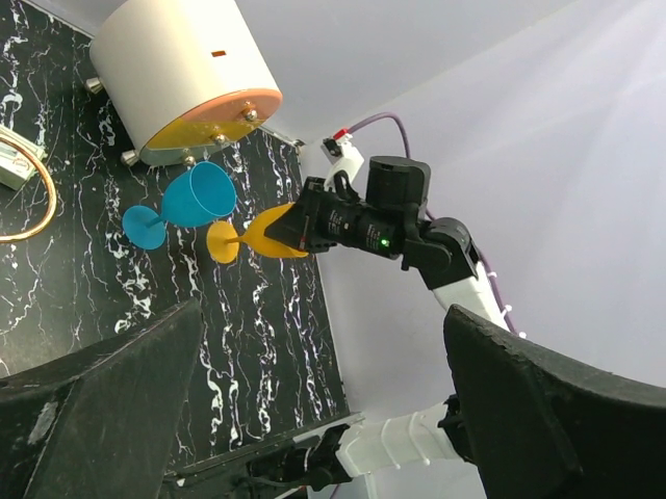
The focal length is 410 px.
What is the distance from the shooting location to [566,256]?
2.503ft

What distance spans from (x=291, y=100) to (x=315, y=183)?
567 millimetres

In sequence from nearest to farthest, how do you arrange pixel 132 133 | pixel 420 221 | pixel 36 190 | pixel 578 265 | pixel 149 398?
pixel 149 398
pixel 420 221
pixel 36 190
pixel 132 133
pixel 578 265

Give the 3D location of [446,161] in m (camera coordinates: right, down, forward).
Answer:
(0.280, -0.209, 0.937)

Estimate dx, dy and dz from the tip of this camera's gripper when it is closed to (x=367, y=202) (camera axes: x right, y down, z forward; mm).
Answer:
(52, -78, 330)

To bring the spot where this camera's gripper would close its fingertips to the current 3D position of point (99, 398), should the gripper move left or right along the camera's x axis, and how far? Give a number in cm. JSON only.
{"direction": "left", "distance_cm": 4.1}

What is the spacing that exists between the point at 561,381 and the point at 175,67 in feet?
1.915

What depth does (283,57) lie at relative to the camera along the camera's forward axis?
0.865 metres

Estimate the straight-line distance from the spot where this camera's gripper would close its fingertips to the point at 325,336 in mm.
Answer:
834

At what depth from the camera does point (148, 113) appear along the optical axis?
1.831 ft

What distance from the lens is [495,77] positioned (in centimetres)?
89.2

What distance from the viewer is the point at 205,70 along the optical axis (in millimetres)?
538

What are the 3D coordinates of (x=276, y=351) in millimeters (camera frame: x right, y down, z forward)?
(-98, 198, 812)

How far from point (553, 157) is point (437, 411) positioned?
552 mm

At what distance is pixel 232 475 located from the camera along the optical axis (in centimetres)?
63.8

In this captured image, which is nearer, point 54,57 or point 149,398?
point 149,398

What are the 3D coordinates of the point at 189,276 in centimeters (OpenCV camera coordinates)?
(-23.0, 4.0, 69.3)

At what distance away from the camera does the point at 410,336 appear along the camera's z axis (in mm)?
926

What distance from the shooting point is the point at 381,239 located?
0.480m

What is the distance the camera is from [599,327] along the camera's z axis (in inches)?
28.33

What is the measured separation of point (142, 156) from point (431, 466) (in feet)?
2.727

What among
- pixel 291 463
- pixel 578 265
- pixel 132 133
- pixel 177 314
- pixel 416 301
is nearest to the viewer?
pixel 177 314

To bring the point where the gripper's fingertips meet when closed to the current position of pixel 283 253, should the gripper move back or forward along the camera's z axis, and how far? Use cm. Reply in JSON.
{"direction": "forward", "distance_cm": 45.8}

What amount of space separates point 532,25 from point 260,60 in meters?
0.620

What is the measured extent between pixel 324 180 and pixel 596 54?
0.644 m

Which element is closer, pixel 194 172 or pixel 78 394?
pixel 78 394

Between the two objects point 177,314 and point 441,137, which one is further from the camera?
point 441,137
